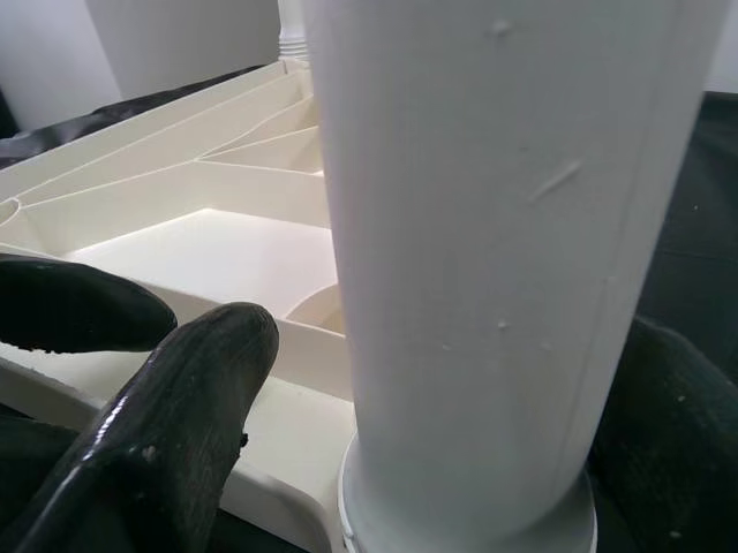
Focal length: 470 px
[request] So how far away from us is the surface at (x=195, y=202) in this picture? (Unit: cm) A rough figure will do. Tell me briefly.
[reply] About 29cm.
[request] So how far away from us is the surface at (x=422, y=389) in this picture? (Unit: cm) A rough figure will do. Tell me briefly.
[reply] About 6cm.
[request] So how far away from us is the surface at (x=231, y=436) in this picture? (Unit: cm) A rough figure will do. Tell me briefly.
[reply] About 7cm.
